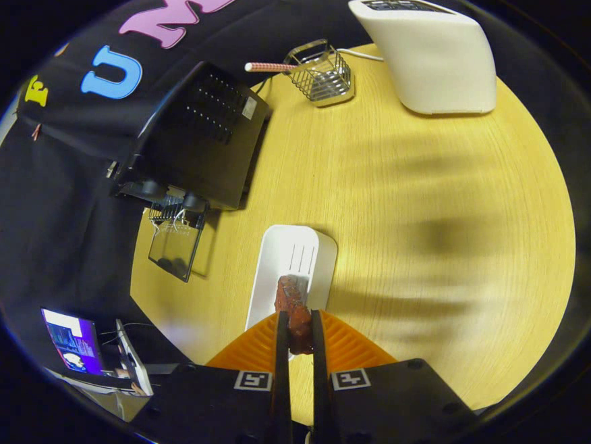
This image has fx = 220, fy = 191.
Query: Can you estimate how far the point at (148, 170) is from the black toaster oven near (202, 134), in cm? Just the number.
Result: 9.9
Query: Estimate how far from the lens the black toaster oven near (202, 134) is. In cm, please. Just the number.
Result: 26.6
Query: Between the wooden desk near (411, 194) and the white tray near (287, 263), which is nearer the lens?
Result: wooden desk
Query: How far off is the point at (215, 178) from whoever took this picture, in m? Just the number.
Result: 0.290
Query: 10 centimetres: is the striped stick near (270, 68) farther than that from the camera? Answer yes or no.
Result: Yes
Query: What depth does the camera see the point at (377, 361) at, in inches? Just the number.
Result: 2.9
